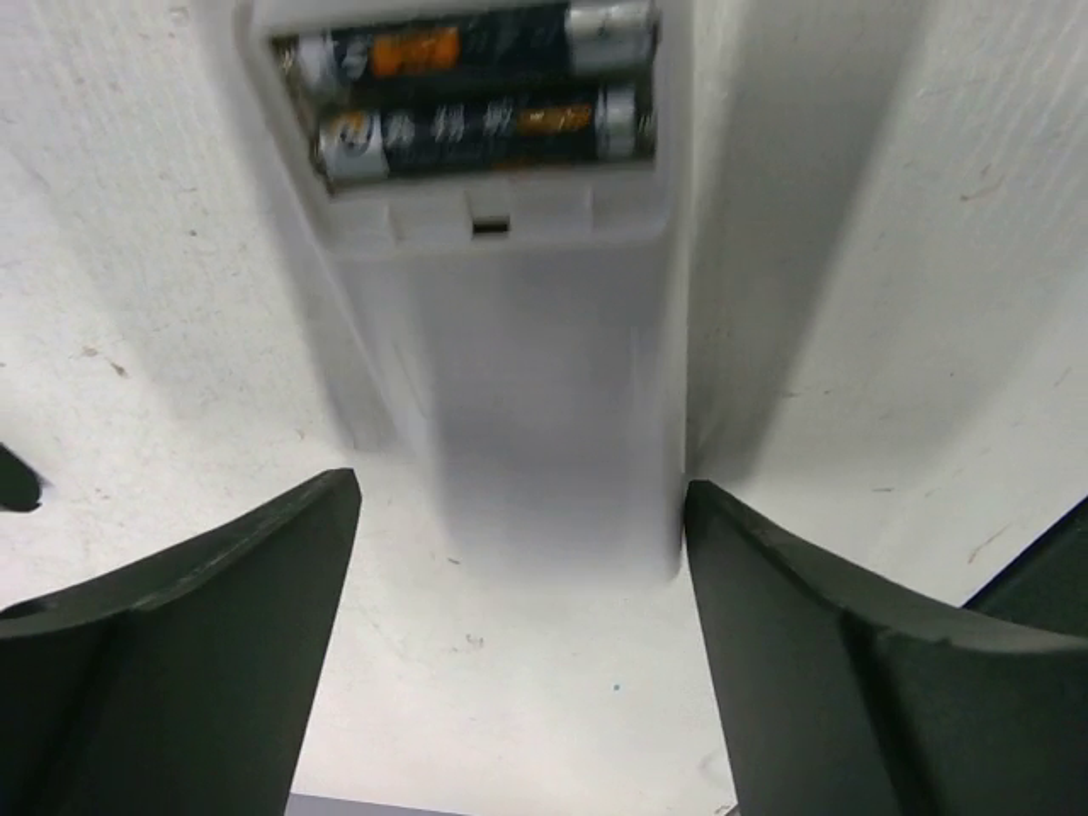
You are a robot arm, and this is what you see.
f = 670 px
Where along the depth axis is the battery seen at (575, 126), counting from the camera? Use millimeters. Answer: ~87 millimeters
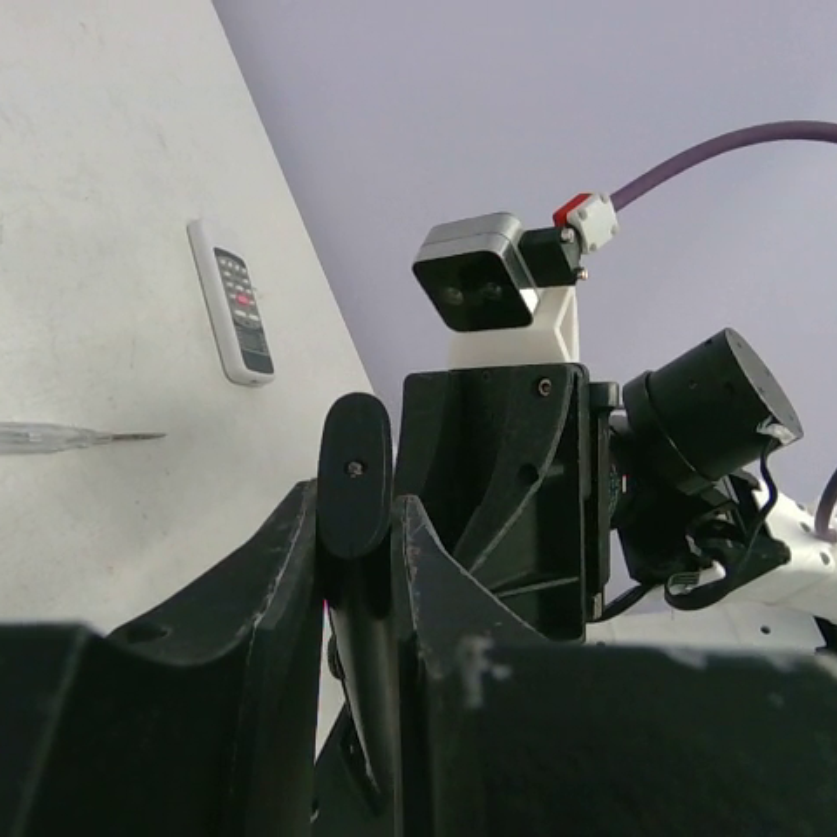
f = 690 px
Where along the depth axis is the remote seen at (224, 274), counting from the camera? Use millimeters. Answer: ~528 millimeters
